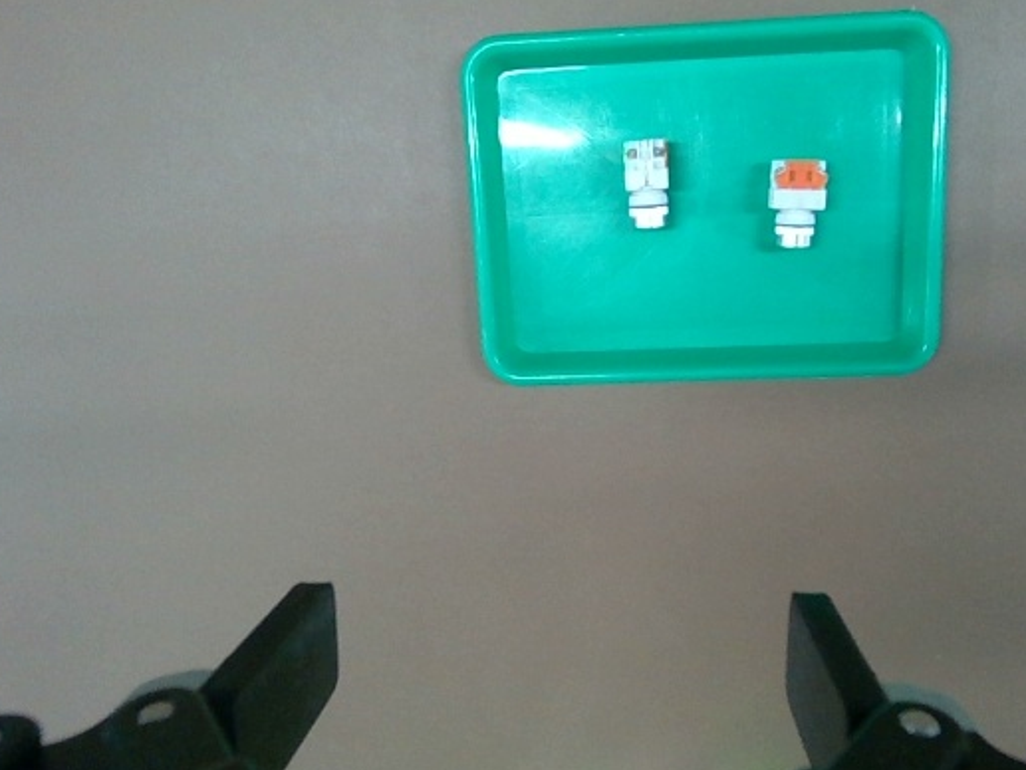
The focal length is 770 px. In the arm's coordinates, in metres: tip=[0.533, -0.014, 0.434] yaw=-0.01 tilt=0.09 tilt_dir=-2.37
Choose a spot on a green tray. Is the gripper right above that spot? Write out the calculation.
Green tray: at (590, 298)
Spot straight below the gripper: (635, 339)
Gap right in the picture ~ -0.033 m
Gap up in the picture ~ 0.033 m
Picture right, in the arm's axes = (cos(yaw), sin(yaw)) = (cos(-0.01), sin(-0.01)) = (1.000, -0.010)
Picture up, in the arm's axes = (-sin(yaw), cos(yaw)) = (0.010, 1.000)
Move = gap right * picture right + gap up * picture up = -0.033 * (1.000, -0.010) + 0.033 * (0.010, 1.000) = (-0.033, 0.033) m
Target = tip + move = (0.533, -0.014) + (-0.033, 0.033) = (0.500, 0.019) m
Length of the move = sqrt((-0.033)**2 + 0.033**2) = 0.047 m
Lined up (within 0.02 m)? 0.047 >= 0.02, so no
